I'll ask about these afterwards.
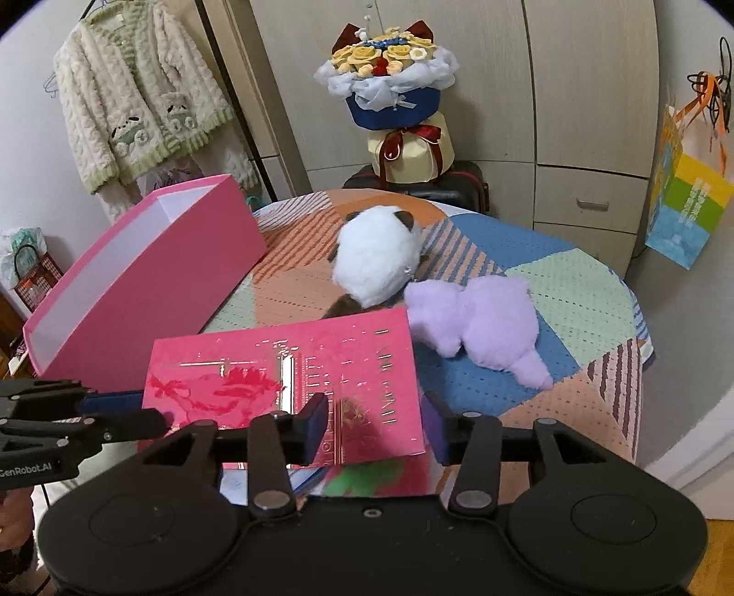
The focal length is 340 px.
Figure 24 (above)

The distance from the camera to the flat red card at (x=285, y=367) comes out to 7 inches.
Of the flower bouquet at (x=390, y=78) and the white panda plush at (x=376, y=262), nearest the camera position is the white panda plush.
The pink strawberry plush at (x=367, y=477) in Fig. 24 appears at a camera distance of 8 inches.
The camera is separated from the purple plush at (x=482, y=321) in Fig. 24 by 9 inches.
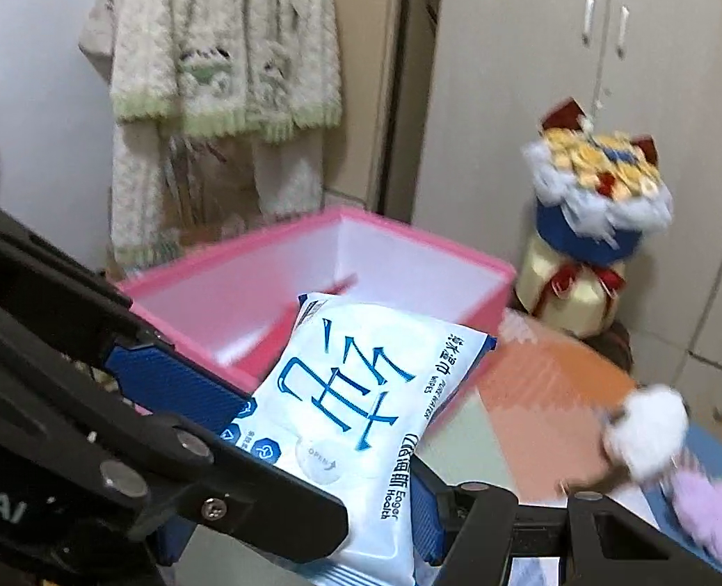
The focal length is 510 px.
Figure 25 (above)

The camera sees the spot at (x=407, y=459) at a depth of 5 inches.
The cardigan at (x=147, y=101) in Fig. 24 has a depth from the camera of 29 inches.
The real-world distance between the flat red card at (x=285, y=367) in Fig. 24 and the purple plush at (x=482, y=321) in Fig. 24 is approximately 5 inches.
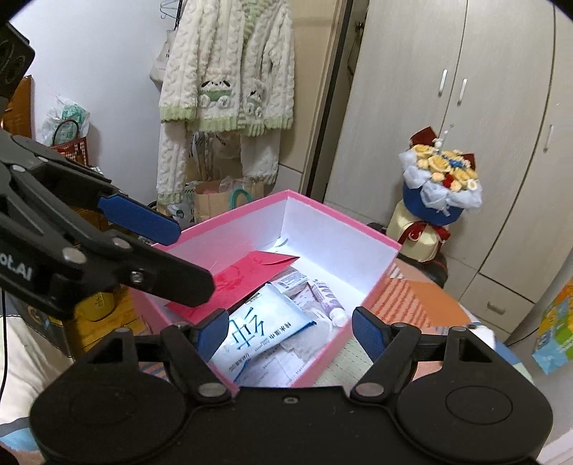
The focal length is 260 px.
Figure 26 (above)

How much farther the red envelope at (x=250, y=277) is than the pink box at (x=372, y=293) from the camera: 3 inches.
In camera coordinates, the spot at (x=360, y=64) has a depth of 30 inches.
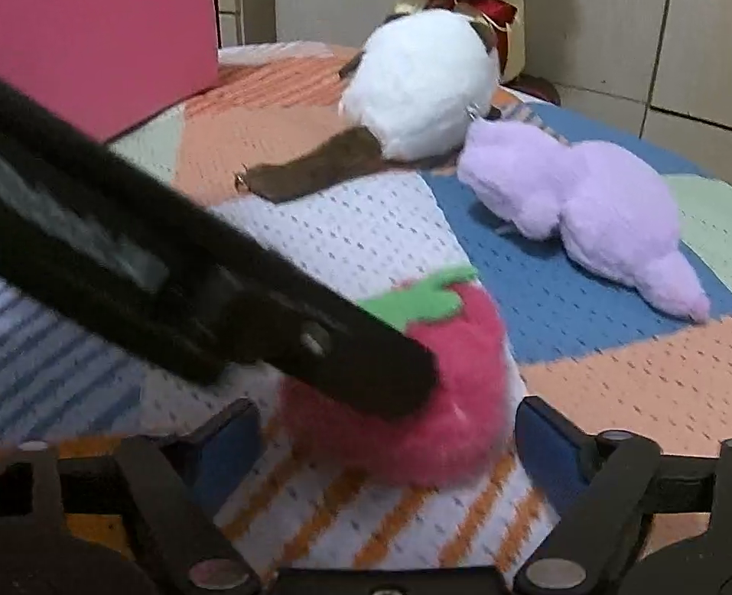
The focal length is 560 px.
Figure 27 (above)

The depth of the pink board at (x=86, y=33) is 11 inches.
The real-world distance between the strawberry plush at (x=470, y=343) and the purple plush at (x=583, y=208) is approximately 4 inches.
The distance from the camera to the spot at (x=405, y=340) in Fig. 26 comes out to 3 inches.
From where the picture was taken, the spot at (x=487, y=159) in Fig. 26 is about 27 inches away.
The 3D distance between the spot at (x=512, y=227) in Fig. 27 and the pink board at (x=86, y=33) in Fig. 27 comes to 10 inches.
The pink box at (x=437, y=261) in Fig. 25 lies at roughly 20 inches from the camera.
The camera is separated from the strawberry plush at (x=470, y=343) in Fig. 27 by 6 inches.
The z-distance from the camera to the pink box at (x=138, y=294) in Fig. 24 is 10 inches.
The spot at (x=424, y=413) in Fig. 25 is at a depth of 5 inches.
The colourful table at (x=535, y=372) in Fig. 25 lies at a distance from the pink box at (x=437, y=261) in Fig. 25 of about 6 inches.
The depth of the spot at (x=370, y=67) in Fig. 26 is 29 inches.
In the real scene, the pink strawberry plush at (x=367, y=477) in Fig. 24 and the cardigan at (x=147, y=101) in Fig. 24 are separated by 47 inches, point to point.
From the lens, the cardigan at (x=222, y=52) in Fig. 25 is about 38 inches away.
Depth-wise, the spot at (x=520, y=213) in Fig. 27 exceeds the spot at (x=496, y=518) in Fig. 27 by 3 inches.
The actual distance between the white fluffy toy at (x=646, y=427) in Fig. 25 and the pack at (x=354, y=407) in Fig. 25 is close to 14 inches.
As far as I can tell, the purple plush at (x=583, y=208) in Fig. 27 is 8 inches from the camera.
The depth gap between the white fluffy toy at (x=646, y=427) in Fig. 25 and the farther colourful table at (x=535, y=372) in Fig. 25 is 6 inches.
